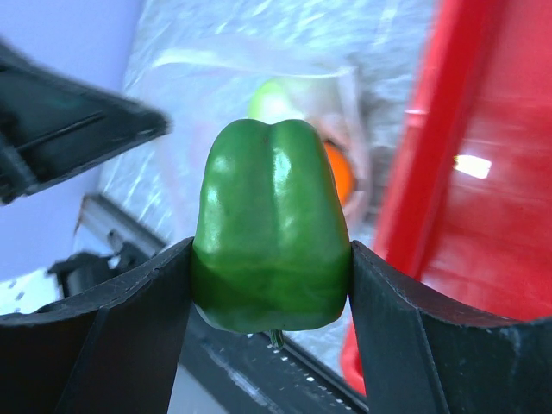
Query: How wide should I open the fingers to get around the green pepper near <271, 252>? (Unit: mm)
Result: 56 millimeters
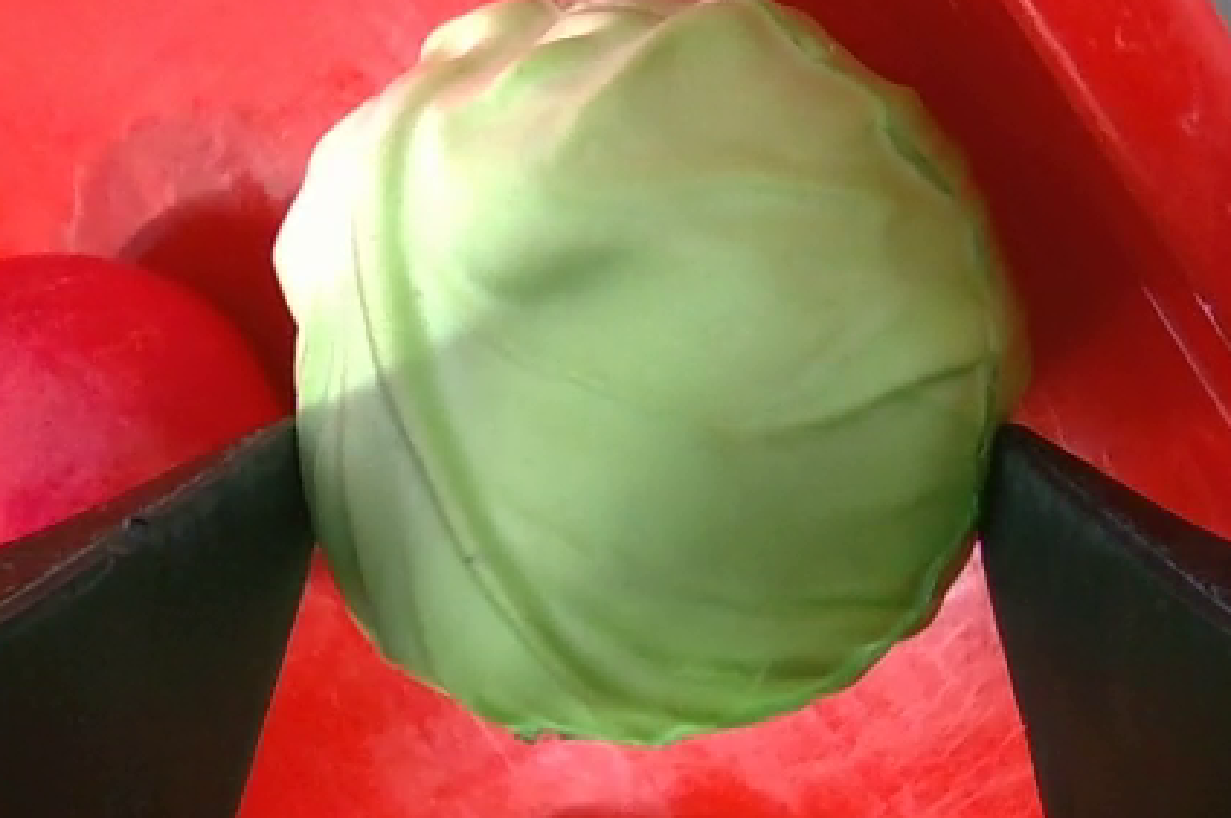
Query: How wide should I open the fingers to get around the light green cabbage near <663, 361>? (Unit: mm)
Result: 88 millimeters
